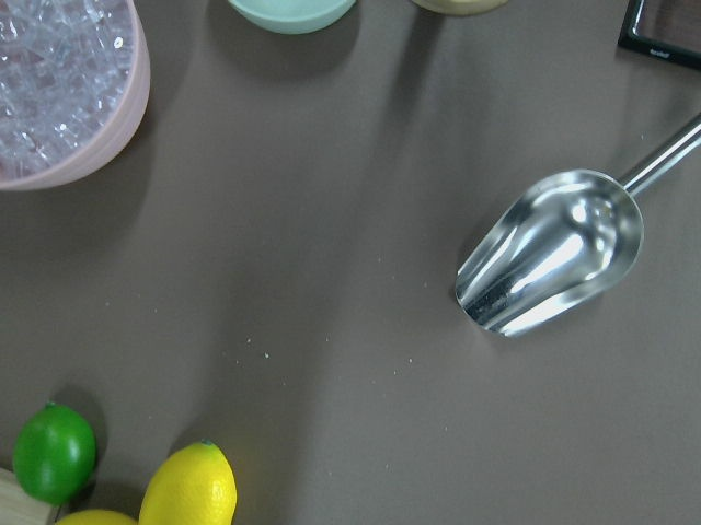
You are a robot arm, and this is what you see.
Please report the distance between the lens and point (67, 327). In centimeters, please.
Estimated at 42.0 cm.
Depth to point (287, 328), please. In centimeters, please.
It's roughly 41.7 cm from the lens.
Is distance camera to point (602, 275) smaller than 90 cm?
Yep
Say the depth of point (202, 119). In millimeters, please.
I'd estimate 436 mm.
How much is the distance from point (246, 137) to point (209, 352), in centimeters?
18.4 cm
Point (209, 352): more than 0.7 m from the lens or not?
Nope
